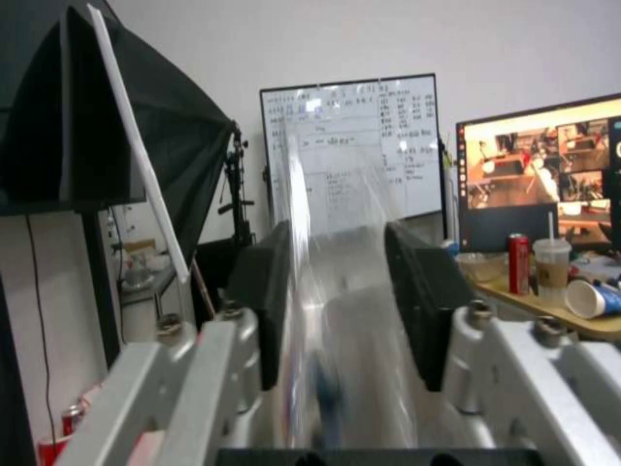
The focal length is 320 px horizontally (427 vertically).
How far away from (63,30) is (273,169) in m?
1.656

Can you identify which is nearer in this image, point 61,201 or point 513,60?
point 61,201

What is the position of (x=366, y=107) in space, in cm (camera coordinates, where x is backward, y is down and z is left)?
(-256.7, -77.0, -43.9)

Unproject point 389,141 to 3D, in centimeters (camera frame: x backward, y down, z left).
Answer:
(-261.9, -57.5, -64.1)

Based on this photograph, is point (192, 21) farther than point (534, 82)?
No

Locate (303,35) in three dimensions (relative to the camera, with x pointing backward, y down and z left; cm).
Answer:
(-252.9, -119.9, 7.7)

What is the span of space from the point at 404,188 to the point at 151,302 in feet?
6.583

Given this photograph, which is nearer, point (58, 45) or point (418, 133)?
point (58, 45)

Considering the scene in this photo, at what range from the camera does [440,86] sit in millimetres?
2741

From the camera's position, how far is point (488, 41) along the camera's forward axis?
9.133 ft

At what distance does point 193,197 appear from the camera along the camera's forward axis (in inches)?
46.70

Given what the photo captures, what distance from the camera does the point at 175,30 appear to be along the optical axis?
7.780 ft

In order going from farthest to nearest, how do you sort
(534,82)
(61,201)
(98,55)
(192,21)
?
(534,82) → (192,21) → (98,55) → (61,201)

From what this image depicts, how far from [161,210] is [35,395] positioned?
1.634ft

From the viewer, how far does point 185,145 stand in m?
1.157

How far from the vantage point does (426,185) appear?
2.720m

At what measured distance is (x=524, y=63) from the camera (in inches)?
112.56

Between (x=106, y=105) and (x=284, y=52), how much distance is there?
1.740 m

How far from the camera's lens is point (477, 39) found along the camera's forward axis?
108.89 inches

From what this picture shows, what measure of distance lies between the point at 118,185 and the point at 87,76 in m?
0.277

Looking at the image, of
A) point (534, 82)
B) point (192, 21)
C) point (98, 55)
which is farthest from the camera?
point (534, 82)

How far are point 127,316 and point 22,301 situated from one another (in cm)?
78.3

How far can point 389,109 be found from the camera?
2.601 meters
